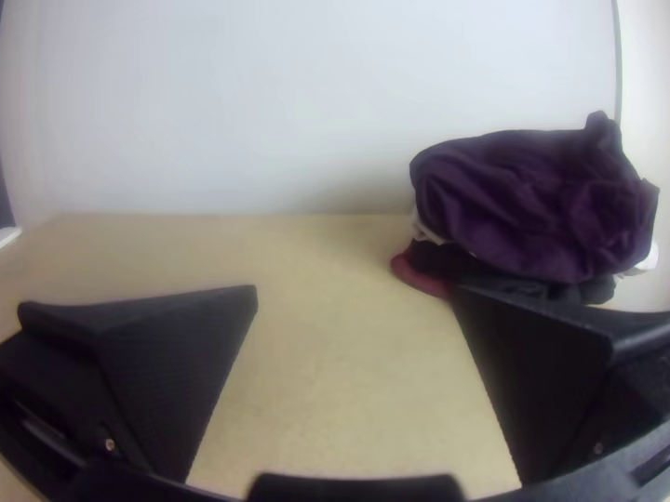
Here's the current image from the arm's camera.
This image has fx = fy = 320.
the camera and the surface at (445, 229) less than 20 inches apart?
Yep
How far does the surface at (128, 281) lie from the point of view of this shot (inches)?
Approx. 15.4 inches
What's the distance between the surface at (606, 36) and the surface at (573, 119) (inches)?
Approx. 9.5 inches
